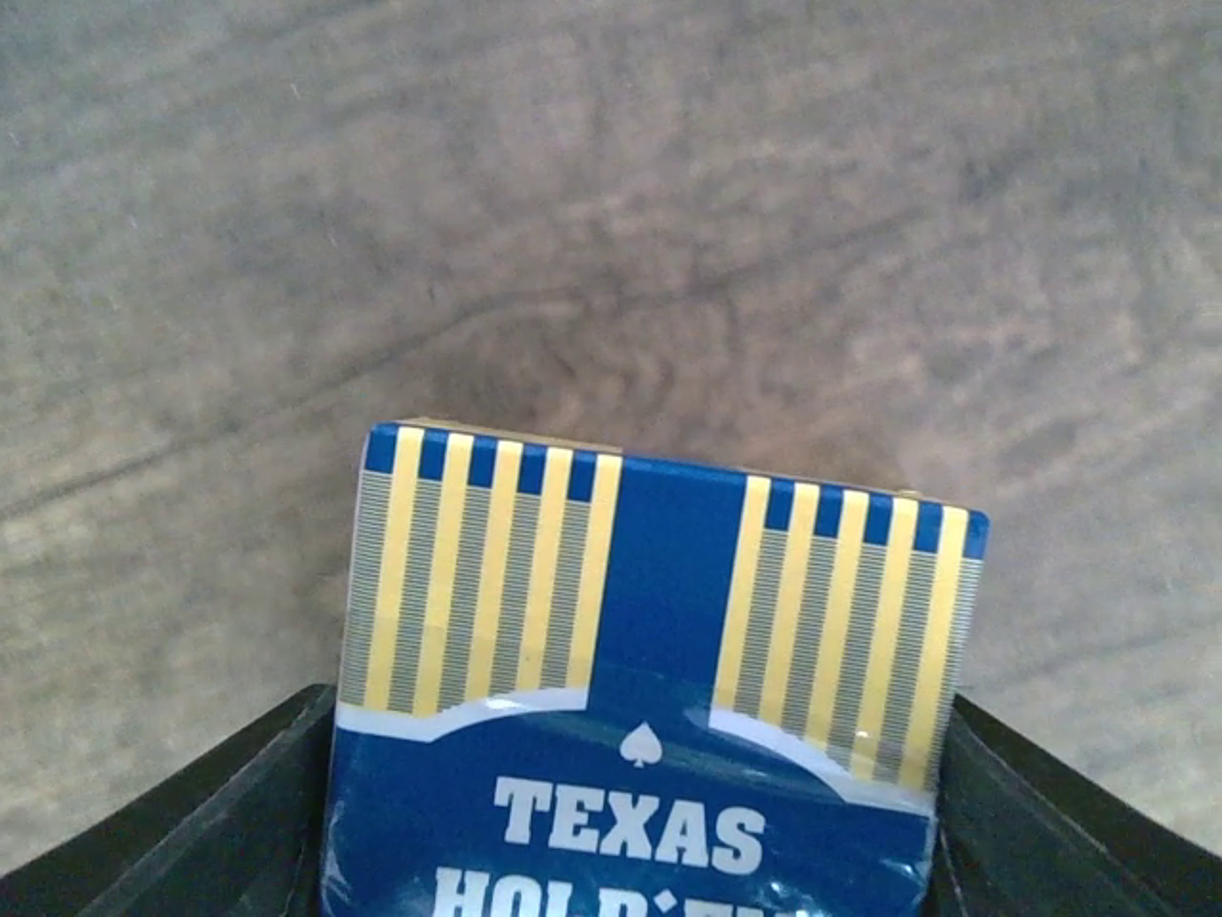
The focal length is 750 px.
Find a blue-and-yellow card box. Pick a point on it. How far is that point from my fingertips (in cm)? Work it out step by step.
Where the fingertips would meet: at (619, 727), depth ≈ 9.5 cm
Blue-and-yellow card box: at (650, 650), depth ≈ 7.2 cm
Forward = object depth − fingertip depth = 7.2 − 9.5 = -2.3 cm
Right of the fingertips ≈ 0.3 cm
Down from the fingertips ≈ -1.6 cm
Distance = √(forward² + right² + down²) = √((-2.3)² + 0.3² + (-1.6)²) = 2.8 cm
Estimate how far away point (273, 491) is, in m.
0.097
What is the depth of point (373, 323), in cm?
9.5
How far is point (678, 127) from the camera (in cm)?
9.3
